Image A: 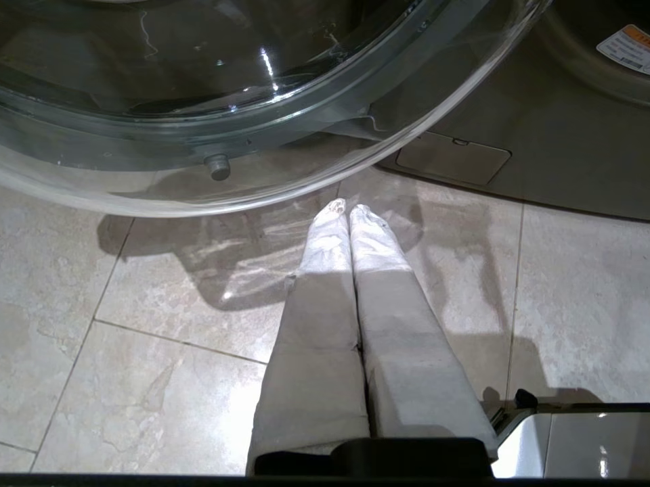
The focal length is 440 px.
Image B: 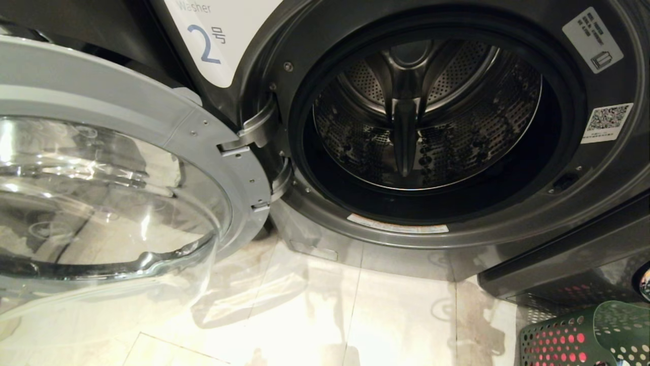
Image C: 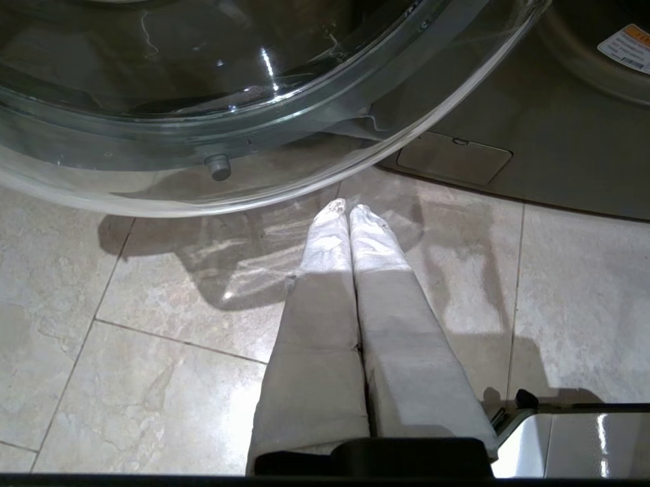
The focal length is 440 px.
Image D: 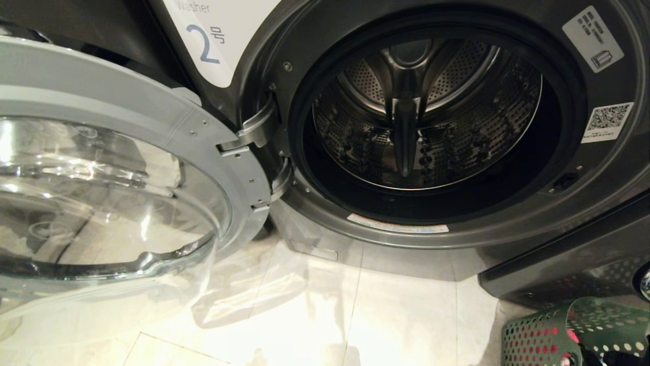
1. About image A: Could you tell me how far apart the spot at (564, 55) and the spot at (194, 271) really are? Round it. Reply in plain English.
Approximately 60 centimetres.
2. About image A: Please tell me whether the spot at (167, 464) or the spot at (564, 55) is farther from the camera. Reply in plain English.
The spot at (167, 464), by depth.
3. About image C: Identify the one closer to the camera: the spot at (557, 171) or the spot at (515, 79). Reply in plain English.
The spot at (515, 79) is closer to the camera.
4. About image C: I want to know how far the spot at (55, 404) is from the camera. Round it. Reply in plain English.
I'd estimate 66 centimetres.
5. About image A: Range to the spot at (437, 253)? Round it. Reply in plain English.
Looks like 78 centimetres.
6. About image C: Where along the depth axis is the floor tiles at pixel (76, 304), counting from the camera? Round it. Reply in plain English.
It's roughly 71 centimetres from the lens.
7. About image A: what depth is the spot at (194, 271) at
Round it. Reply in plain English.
Close to 74 centimetres.
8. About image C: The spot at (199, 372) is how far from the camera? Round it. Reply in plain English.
Estimated at 68 centimetres.
